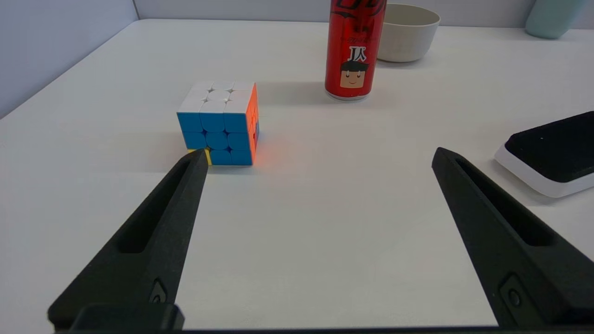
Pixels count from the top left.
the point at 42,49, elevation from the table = 3.5 centimeters
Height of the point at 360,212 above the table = 0.0 centimeters
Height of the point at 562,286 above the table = 11.9 centimeters
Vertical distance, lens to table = 17.9 centimeters
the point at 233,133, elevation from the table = 3.4 centimeters
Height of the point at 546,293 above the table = 11.6 centimeters
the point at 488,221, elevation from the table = 11.1 centimeters
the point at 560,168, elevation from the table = 2.7 centimeters
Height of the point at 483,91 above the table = 0.0 centimeters
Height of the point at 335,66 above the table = 4.1 centimeters
